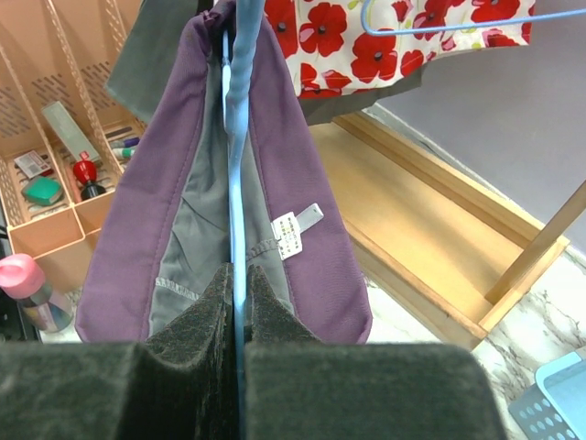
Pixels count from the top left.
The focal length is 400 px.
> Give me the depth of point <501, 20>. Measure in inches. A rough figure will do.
about 21in
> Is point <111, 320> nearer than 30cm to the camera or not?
yes
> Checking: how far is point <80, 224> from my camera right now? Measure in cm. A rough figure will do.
about 49cm
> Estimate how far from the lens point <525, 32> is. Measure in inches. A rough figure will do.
about 21in
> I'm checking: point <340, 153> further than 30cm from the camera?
yes
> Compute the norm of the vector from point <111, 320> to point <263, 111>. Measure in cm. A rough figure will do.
about 14cm
